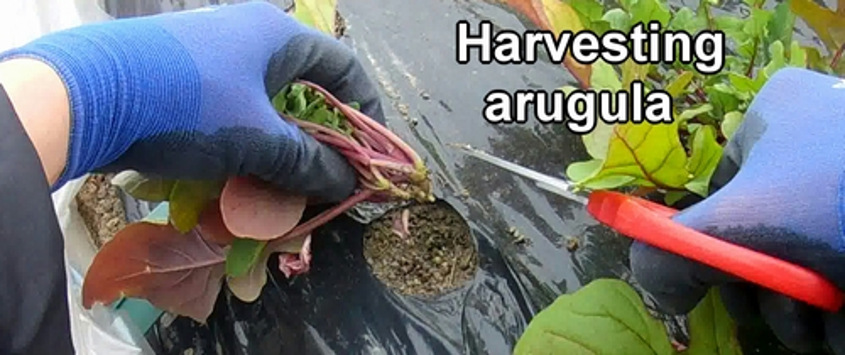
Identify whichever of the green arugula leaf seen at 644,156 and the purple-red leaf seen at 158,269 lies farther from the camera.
purple-red leaf
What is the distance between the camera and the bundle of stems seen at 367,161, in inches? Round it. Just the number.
34
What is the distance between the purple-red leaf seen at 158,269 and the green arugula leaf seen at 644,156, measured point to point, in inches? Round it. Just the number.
12
